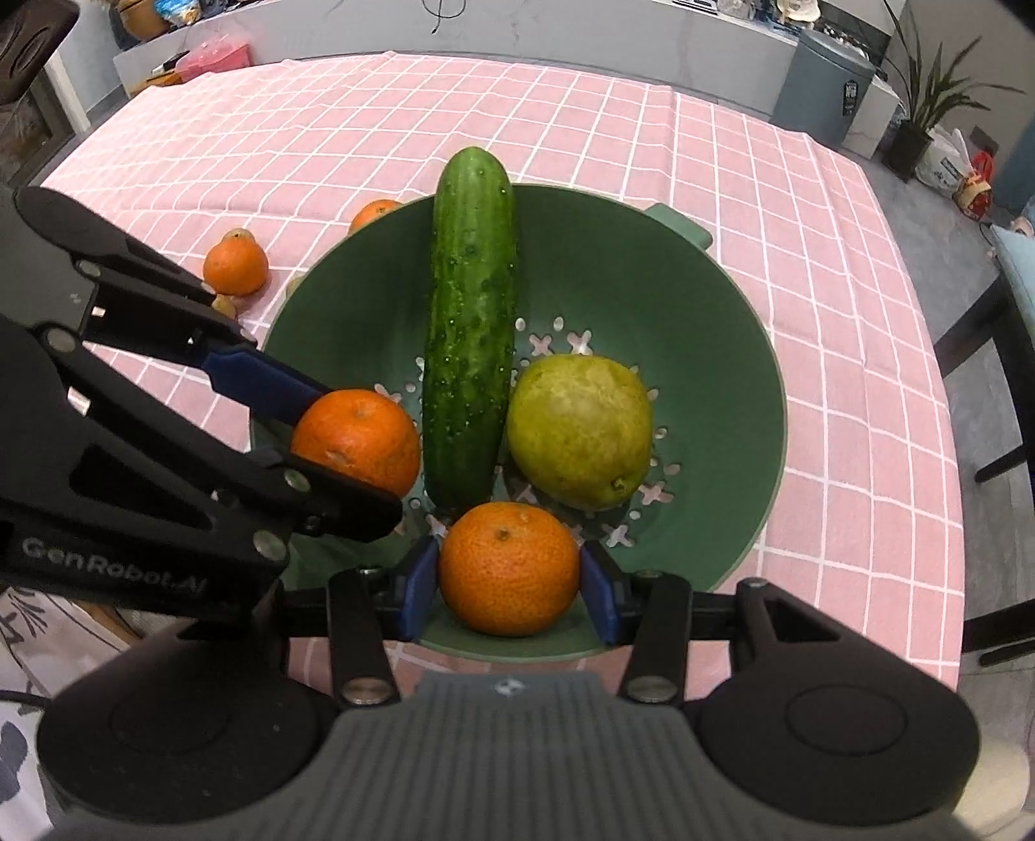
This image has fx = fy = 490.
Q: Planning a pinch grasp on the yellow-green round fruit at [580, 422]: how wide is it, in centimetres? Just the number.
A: 5.6
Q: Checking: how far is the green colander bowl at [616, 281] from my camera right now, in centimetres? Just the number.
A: 22.1
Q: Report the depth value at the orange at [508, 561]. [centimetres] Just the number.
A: 13.3
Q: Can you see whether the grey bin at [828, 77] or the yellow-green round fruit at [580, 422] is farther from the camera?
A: grey bin
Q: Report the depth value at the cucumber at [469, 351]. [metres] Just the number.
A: 0.183
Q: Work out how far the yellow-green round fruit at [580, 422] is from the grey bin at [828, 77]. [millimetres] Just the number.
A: 1463
